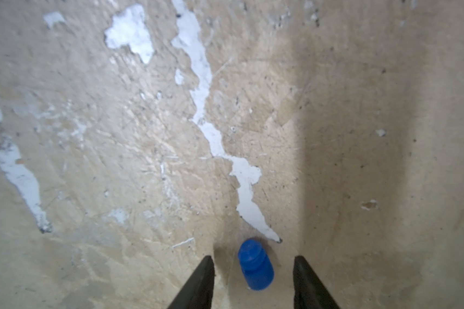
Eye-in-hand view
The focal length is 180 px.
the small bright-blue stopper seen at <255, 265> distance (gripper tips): 0.4 cm
